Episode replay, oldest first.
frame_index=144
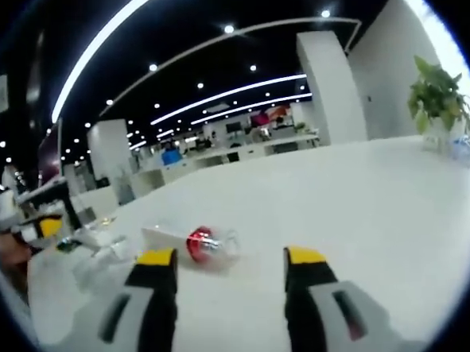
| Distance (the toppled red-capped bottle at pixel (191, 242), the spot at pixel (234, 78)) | 4.6 meters |
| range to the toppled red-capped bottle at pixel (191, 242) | 0.2 meters |
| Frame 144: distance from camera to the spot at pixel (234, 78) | 3.9 meters |
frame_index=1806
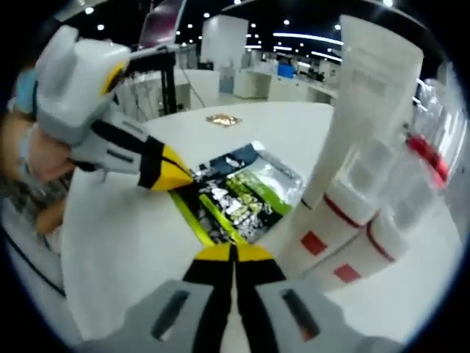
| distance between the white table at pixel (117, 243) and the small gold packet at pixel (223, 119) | 0.3 meters |
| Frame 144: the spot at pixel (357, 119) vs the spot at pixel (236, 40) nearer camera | the spot at pixel (357, 119) |
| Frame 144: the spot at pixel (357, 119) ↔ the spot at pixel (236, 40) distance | 2.5 meters |
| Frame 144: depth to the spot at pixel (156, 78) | 2.9 meters |
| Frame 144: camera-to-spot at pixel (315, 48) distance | 1.7 meters |
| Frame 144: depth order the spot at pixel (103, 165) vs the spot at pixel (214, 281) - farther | the spot at pixel (103, 165) |
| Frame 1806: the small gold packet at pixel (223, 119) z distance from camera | 0.3 meters |
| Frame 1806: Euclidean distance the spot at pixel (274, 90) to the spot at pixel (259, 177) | 2.9 meters |
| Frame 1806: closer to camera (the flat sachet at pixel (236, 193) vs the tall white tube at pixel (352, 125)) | the tall white tube |
